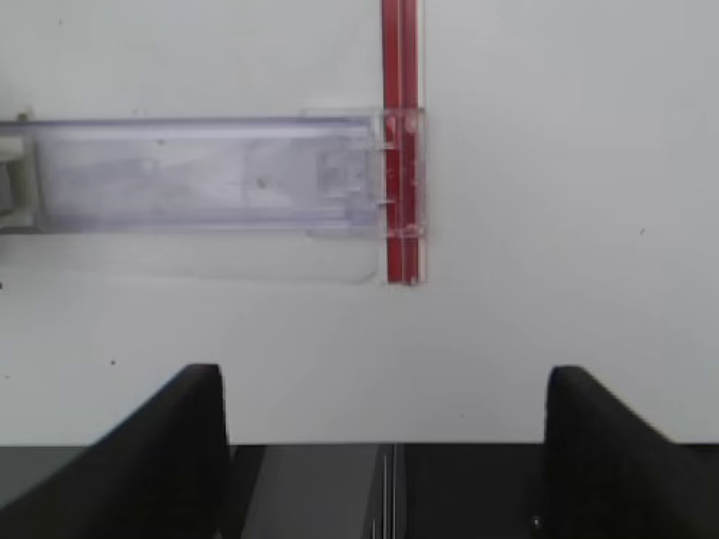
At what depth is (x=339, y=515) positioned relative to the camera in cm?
26.0

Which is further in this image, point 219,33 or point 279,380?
point 279,380

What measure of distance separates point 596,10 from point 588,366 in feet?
0.36

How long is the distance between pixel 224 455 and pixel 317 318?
0.11 m

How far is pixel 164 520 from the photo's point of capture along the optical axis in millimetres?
95

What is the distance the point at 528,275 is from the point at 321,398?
8.0 cm

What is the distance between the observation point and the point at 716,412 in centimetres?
23.3

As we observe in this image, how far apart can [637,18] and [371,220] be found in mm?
97

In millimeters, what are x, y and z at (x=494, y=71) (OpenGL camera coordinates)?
(39, 58, -203)

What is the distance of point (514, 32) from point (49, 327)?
0.17 meters

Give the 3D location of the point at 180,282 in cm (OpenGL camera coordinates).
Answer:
(-5.7, -0.4, -22.9)

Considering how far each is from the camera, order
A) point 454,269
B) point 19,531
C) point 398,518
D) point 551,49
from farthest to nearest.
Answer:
point 398,518, point 454,269, point 551,49, point 19,531

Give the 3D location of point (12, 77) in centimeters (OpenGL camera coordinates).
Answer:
(-10.2, 5.7, -21.1)

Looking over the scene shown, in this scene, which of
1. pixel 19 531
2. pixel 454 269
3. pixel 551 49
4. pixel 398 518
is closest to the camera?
pixel 19 531

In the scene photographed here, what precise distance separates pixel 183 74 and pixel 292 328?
86 millimetres

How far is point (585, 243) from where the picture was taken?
0.22 m

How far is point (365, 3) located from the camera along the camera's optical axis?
0.20 m

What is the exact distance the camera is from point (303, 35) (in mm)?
202

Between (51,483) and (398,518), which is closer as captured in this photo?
(51,483)

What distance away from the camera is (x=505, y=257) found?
0.22 m

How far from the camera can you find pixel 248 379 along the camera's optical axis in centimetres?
23.9

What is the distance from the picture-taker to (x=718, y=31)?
0.20m
